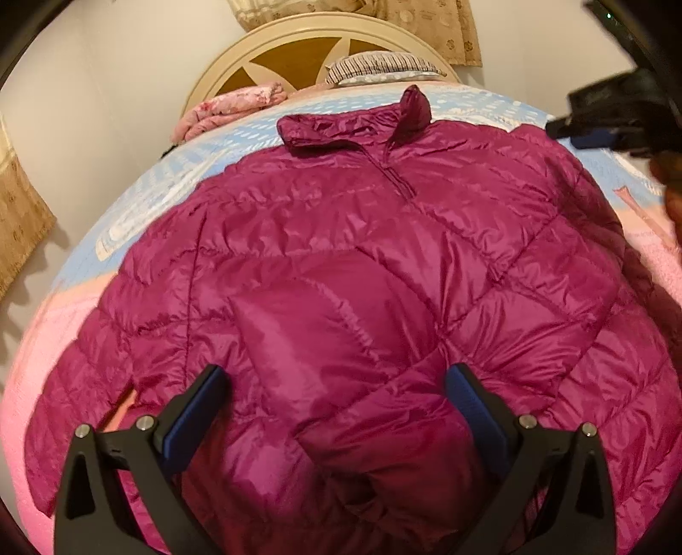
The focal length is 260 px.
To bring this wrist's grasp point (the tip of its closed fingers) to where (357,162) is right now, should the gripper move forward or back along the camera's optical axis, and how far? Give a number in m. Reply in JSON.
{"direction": "forward", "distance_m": 0.089}

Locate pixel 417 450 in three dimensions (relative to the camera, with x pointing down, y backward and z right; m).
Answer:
(0.054, -0.074, 0.028)

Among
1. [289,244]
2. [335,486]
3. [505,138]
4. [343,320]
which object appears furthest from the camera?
[505,138]

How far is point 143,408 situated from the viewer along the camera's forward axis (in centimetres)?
10.5

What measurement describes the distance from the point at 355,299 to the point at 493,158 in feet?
0.647

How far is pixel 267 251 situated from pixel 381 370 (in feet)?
0.299

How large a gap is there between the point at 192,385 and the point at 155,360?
6.0 centimetres

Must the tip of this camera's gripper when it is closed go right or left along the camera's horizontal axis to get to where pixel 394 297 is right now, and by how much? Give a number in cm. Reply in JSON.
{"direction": "right", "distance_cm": 2.5}

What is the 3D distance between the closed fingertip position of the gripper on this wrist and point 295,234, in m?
0.073

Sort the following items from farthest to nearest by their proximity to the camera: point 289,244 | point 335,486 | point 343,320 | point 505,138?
point 505,138
point 289,244
point 343,320
point 335,486

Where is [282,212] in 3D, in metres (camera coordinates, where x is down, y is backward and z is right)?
(-0.051, -0.165, -0.034)

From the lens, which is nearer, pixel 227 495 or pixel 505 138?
pixel 227 495

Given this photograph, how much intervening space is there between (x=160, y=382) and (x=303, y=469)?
0.092 meters

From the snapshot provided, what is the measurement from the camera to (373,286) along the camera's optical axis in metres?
0.110

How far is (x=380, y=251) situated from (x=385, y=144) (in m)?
0.183

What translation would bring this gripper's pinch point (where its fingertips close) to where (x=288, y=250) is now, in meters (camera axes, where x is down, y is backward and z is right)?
(-0.057, -0.011, -0.025)

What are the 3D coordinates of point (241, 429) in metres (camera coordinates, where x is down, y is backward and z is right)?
(0.057, -0.092, -0.038)

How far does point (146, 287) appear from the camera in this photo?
0.166m

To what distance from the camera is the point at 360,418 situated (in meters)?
0.082

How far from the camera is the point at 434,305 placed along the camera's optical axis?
0.368ft

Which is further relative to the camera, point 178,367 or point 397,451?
point 178,367

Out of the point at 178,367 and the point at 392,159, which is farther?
the point at 392,159

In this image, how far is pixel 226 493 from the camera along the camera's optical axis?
0.074 m

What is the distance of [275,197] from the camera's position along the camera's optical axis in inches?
7.23

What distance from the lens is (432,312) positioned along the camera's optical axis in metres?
0.112

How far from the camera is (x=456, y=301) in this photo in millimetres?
112

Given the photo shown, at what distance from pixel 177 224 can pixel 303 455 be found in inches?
7.70
